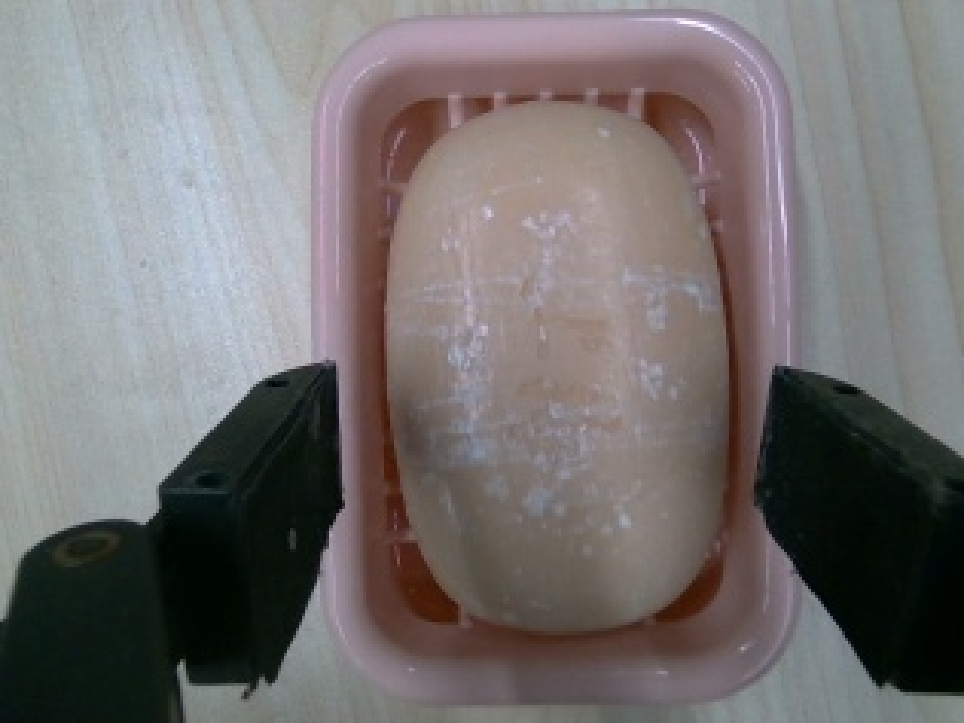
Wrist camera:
Question: What's the overall length of the oval peach soap bar?
A. 8.9 cm
B. 16.6 cm
C. 31.1 cm
D. 4.7 cm
Answer: A. 8.9 cm

Question: What's the actual width across the oval peach soap bar?
A. 3.0 cm
B. 1.6 cm
C. 5.6 cm
D. 10.7 cm
Answer: C. 5.6 cm

Question: What's the distance to the pink rectangular plastic soap dish from the camera position?
A. 11.7 cm
B. 7.2 cm
C. 19.2 cm
D. 31.3 cm
Answer: A. 11.7 cm

